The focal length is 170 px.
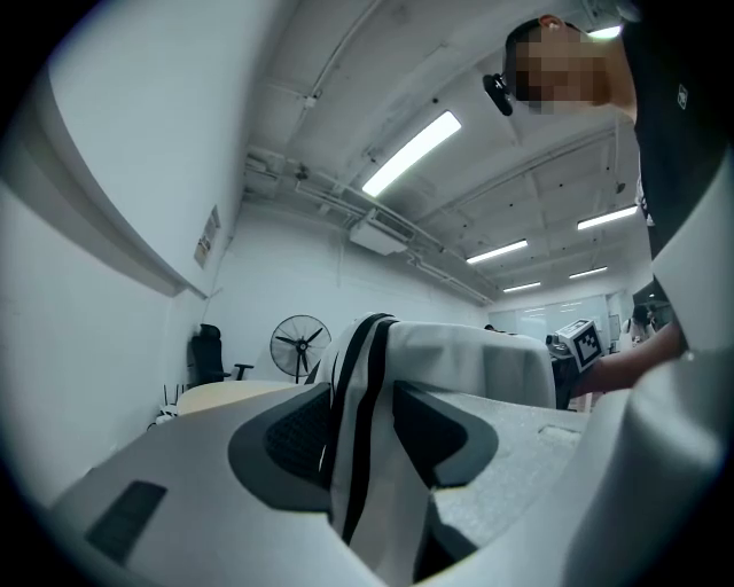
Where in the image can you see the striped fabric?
(460, 354)

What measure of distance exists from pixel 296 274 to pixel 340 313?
3.070 feet

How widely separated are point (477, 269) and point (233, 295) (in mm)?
6015

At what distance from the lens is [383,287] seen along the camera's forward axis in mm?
3503

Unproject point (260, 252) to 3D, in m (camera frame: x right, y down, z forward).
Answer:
(-1.547, -0.615, 2.237)

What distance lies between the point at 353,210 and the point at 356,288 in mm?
1347

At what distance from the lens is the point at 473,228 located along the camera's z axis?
3554 mm

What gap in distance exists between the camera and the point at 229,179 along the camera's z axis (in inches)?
52.39

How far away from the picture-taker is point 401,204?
9.573 ft

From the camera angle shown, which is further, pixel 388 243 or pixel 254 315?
pixel 388 243

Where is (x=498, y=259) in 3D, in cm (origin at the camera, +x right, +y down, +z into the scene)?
(412.6, -113.6, 471.1)

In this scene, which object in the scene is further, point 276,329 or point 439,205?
point 439,205

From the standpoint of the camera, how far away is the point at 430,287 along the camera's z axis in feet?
14.853

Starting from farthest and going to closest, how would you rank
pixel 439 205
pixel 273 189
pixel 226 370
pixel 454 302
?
pixel 454 302 → pixel 439 205 → pixel 273 189 → pixel 226 370

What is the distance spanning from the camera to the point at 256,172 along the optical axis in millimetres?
1753

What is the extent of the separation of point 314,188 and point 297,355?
2378 millimetres

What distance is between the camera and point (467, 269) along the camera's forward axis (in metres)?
5.102

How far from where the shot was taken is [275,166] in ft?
5.757
